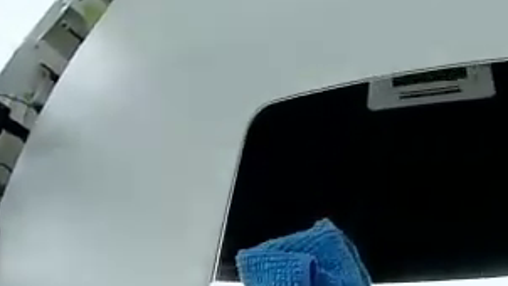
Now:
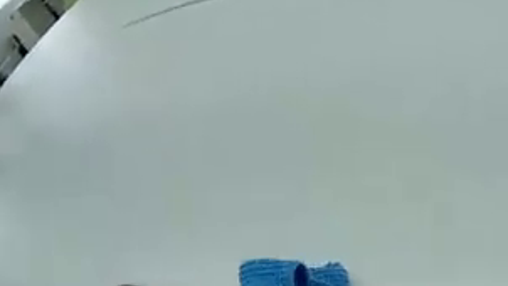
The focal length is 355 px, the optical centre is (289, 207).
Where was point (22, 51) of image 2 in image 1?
[54, 75]
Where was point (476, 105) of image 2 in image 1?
out of view
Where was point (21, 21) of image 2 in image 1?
[46, 48]
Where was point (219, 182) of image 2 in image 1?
[323, 26]
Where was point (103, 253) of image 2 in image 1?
[228, 101]
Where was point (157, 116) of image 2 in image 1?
[249, 15]
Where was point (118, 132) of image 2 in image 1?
[215, 35]
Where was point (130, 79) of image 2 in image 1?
[210, 7]
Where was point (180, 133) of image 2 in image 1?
[277, 15]
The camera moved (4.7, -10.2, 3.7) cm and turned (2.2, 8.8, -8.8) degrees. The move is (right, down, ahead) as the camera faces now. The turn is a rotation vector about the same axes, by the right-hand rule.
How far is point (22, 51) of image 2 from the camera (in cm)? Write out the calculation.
Match in image 1: (54, 75)
Lens distortion: too large to triangulate
Depth by eye ≈ 344.2 cm
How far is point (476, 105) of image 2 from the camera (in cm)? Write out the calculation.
Match in image 1: out of view, so can't triangulate
Depth by eye ≈ 17.3 cm
